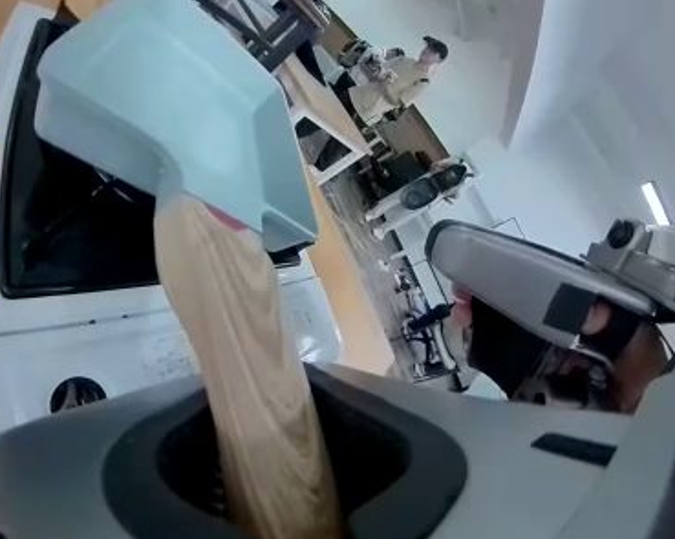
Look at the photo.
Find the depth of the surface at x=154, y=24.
0.12 meters.
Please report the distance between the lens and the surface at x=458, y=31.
3.33 meters.
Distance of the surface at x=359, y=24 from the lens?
3.82 meters.
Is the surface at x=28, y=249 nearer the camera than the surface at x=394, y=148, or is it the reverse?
The surface at x=28, y=249.
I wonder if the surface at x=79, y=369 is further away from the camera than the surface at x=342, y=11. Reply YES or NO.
NO.
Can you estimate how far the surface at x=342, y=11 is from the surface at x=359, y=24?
0.50 meters.
